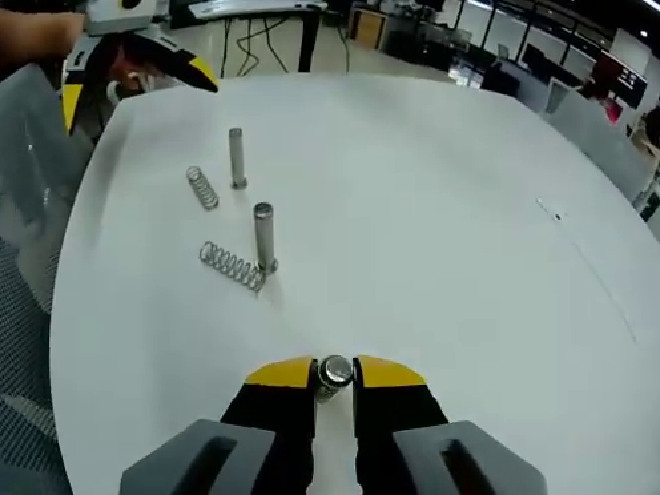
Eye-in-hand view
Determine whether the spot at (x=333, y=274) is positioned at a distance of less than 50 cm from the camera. yep
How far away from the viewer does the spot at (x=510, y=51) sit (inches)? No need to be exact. 137 in
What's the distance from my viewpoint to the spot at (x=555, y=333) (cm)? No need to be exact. 20 cm
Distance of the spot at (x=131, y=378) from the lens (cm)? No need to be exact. 13 cm
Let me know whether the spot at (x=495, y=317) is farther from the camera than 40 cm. nope
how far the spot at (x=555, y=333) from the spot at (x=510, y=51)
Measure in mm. 5890 mm
